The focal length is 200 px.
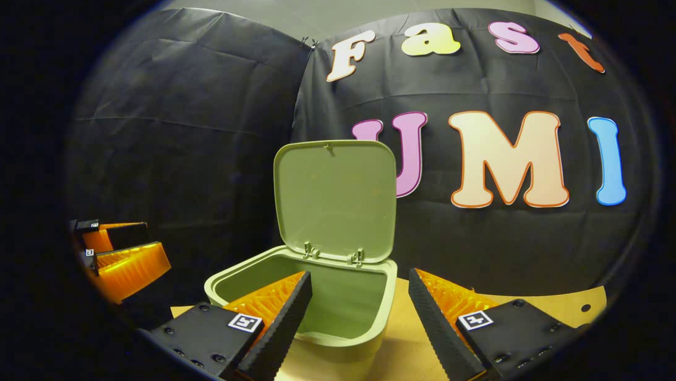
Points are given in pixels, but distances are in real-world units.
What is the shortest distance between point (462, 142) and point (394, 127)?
239 millimetres

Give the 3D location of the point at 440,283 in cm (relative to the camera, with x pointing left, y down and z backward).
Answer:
(-7.0, 7.6, -11.2)

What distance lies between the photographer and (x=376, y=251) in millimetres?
293

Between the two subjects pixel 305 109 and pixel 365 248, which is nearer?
pixel 365 248

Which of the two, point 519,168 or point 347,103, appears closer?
point 519,168

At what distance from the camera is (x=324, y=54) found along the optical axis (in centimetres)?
86.3

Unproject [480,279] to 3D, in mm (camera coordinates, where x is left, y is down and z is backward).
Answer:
(-445, 334, -456)

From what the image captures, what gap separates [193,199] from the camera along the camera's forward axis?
743mm

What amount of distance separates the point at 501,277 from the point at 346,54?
4.089ft

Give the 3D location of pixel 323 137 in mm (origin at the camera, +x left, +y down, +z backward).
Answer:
(66, -263, -838)

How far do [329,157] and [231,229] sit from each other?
2.715 ft

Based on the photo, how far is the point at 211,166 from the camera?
769mm

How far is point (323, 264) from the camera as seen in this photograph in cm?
30.9

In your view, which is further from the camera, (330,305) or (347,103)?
(347,103)

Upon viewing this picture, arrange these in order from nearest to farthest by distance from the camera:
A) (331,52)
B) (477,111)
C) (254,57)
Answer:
(477,111) < (254,57) < (331,52)

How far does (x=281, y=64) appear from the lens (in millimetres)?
814

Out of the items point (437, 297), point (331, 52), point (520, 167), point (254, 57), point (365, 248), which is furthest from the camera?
point (331, 52)

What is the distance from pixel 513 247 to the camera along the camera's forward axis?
38.9cm

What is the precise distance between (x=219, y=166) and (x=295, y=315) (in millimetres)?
885

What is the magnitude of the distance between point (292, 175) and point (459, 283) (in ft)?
2.102

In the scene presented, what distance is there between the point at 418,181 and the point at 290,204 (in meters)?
0.424

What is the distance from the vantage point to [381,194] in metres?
0.275

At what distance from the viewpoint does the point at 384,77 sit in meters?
0.640
